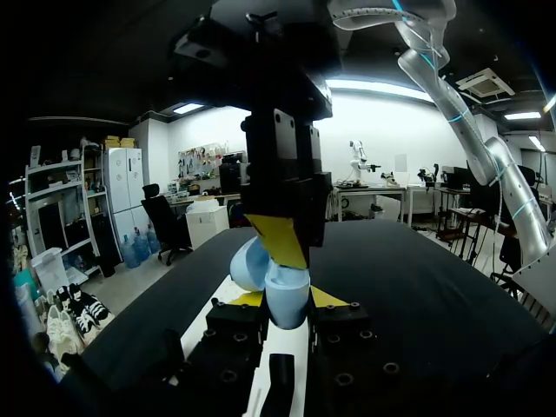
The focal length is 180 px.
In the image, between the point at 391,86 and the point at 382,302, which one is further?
the point at 391,86

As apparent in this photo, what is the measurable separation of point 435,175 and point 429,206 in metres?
0.899

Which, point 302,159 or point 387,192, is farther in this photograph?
point 387,192

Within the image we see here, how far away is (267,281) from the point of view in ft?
0.320

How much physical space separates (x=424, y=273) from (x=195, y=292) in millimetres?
438

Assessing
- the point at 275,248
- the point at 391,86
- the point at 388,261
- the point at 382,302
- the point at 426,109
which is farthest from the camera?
the point at 426,109

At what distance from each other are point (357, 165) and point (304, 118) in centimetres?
279.1

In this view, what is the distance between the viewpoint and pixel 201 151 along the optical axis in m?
3.060

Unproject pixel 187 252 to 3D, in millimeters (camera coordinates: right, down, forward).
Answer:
(-1559, 505, 2421)

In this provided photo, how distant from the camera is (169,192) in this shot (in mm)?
3060

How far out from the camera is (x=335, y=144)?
2.827 meters

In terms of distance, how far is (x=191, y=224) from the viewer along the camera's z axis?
209.4 cm

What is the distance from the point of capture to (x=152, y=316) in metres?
0.206

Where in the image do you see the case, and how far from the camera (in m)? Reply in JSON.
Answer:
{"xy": [286, 296], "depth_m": 0.092}

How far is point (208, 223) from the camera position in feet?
6.840

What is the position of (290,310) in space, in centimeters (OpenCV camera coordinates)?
(0.0, 5.2, 9.5)

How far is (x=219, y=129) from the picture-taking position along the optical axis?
2.965m

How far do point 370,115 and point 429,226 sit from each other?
227.8 centimetres
